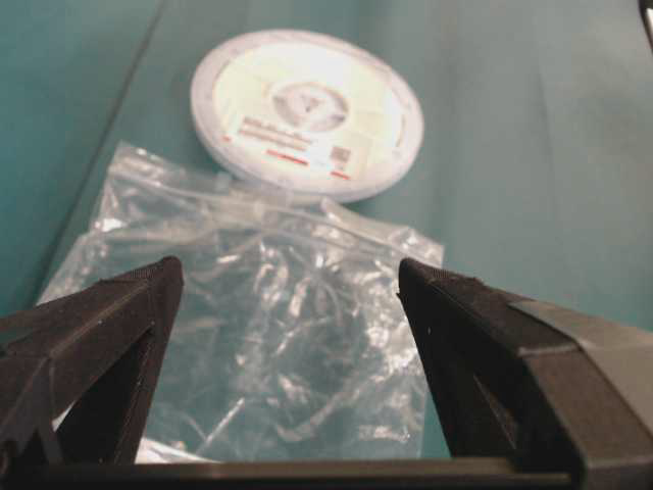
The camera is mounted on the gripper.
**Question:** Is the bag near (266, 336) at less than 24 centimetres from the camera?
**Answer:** No

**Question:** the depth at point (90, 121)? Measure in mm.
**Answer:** About 430 millimetres

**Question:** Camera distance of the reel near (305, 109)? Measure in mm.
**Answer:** About 462 millimetres

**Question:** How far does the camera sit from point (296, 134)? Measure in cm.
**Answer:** About 44.6 centimetres

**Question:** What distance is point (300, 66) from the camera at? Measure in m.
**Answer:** About 0.486 metres

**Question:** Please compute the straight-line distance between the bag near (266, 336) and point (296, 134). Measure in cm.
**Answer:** About 15.4 centimetres

